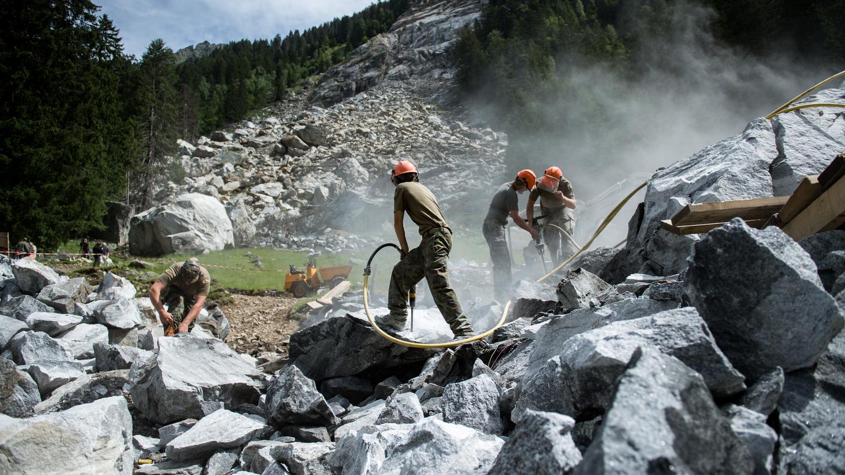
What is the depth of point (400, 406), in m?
3.096
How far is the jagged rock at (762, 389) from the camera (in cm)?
181.6
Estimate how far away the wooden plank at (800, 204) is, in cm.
317.2
